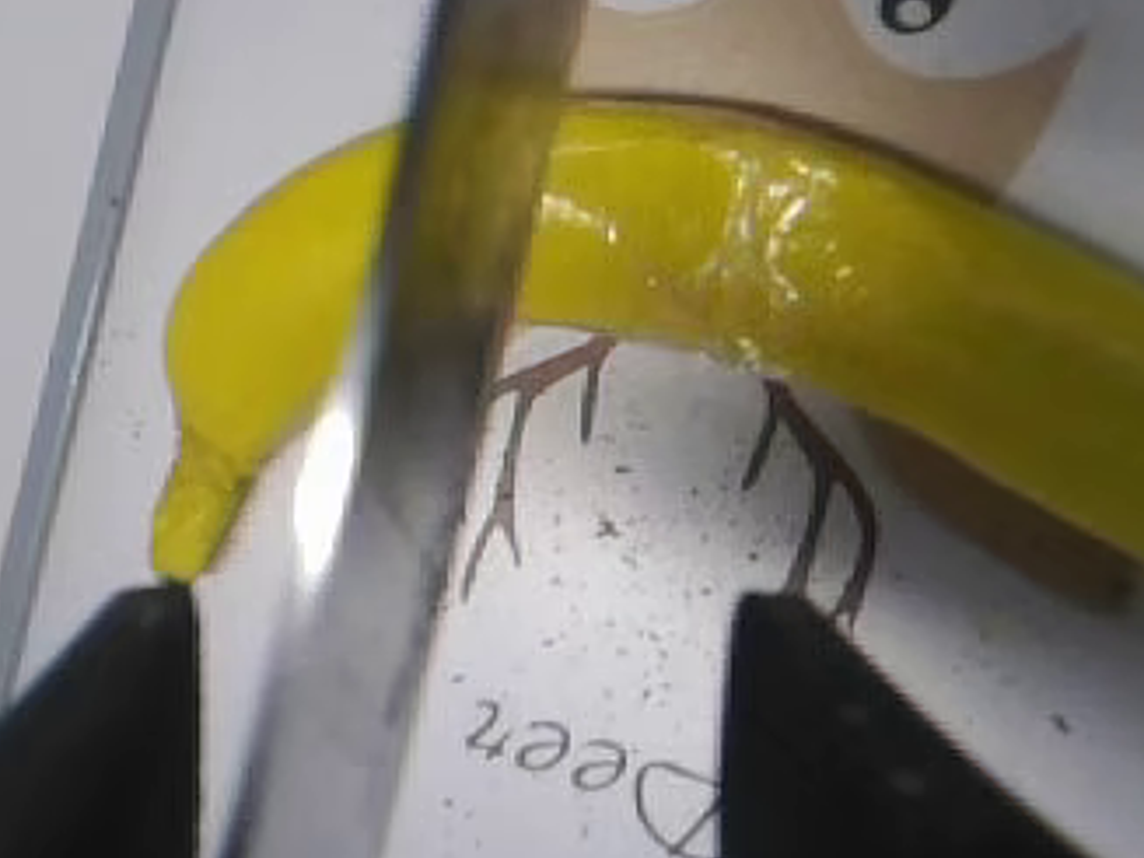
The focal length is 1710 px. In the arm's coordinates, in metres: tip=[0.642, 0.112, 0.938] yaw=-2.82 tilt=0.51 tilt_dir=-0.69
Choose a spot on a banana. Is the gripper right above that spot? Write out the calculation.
Banana: at (788, 250)
Going straight down, the gripper lands at: (724, 540)
Offset right in the picture: about 0.012 m
Offset up in the picture: about 0.043 m
Picture right, in the arm's axes = (cos(yaw), sin(yaw)) = (cos(-2.82), sin(-2.82)) = (-0.949, -0.316)
Picture up, in the arm's axes = (-sin(yaw), cos(yaw)) = (0.316, -0.949)
Move = offset right * picture right + offset up * picture up = 0.012 * (-0.949, -0.316) + 0.043 * (0.316, -0.949) = (0.002, -0.045) m
Target = tip + move = (0.642, 0.112) + (0.002, -0.045) = (0.644, 0.067) m
Length of the move = sqrt(0.002^2 + (-0.045)^2) = 0.045 m
Lined up (within 0.02 m)? 0.045 >= 0.02, so no
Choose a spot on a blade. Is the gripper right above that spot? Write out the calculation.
Blade: at (386, 474)
Going straight down, the gripper lands at: (724, 540)
Offset right in the picture: about -0.056 m
Offset up in the picture: about 0.009 m
Picture right, in the arm's axes = (cos(yaw), sin(yaw)) = (cos(-2.82), sin(-2.82)) = (-0.949, -0.316)
Picture up, in the arm's axes = (-sin(yaw), cos(yaw)) = (0.316, -0.949)
Move = offset right * picture right + offset up * picture up = -0.056 * (-0.949, -0.316) + 0.009 * (0.316, -0.949) = (0.056, 0.009) m
Target = tip + move = (0.642, 0.112) + (0.056, 0.009) = (0.698, 0.121) m
Length of the move = sqrt(0.056^2 + 0.009^2) = 0.057 m
Lined up (within 0.02 m)? 0.057 >= 0.02, so no
